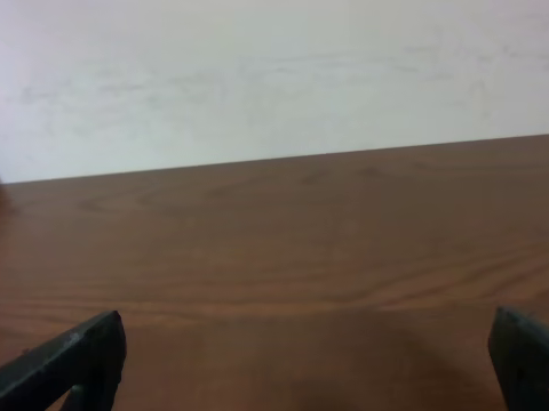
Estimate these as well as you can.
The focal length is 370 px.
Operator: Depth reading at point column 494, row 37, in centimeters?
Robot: 49.6
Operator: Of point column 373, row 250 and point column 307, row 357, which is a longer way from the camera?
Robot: point column 373, row 250
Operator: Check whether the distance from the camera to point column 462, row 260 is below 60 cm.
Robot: Yes.
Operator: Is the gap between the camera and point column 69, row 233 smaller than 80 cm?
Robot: Yes.
